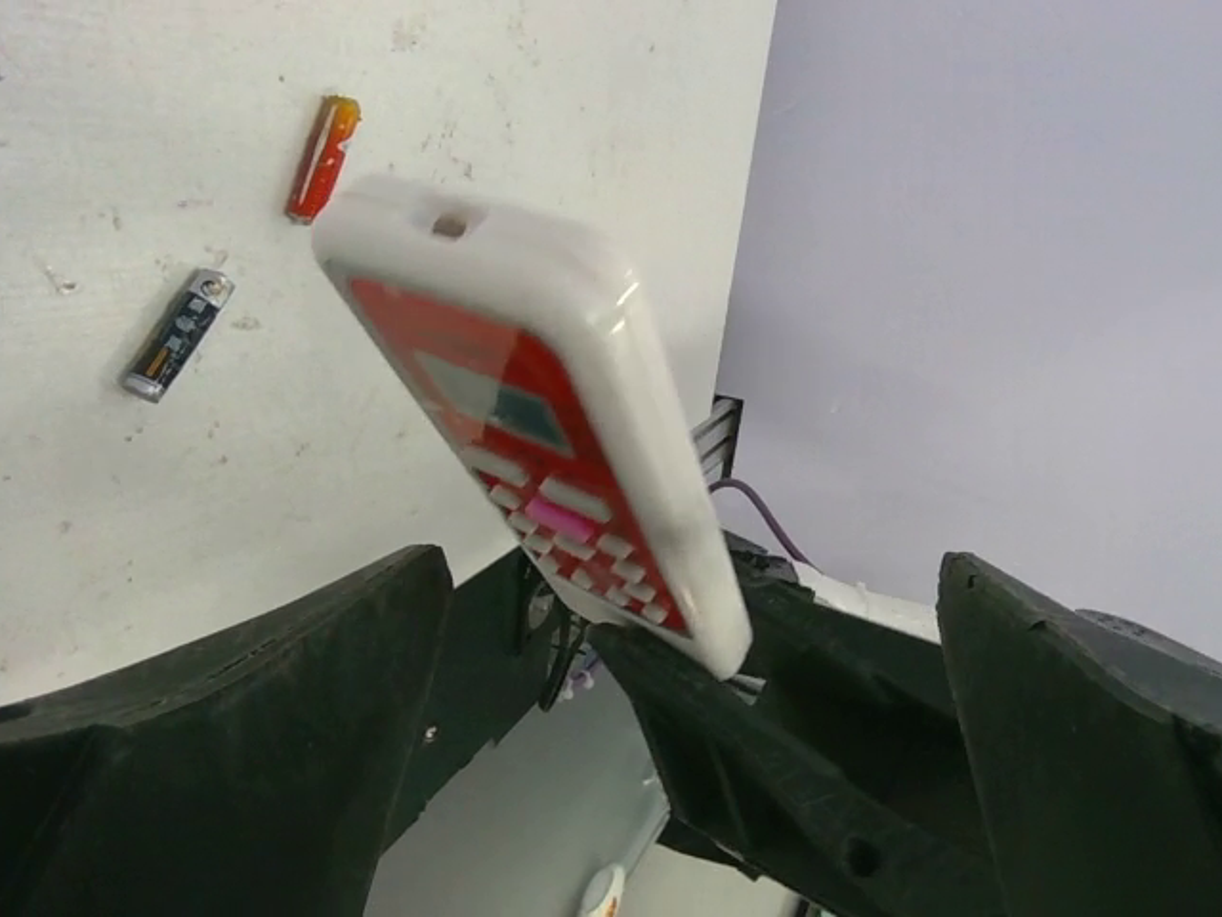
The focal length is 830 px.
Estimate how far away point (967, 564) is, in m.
0.133
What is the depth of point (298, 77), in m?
0.260
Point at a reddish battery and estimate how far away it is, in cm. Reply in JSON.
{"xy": [338, 119], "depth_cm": 26.9}
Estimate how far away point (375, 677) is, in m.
0.119
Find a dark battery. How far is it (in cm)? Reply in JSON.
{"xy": [197, 304], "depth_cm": 24.0}
